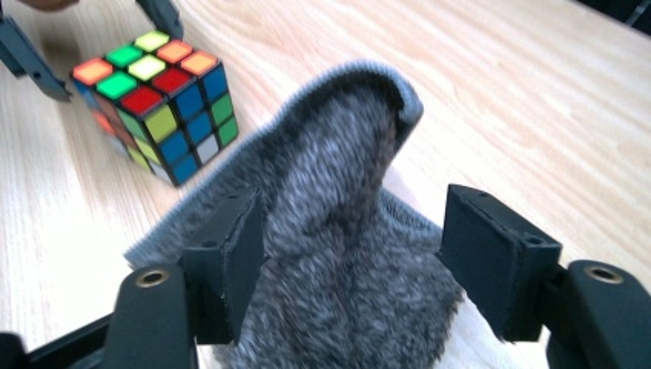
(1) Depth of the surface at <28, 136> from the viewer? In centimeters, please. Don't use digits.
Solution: Twenty-one centimetres
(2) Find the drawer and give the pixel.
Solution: Not found
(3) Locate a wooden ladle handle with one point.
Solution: Wooden ladle handle not visible
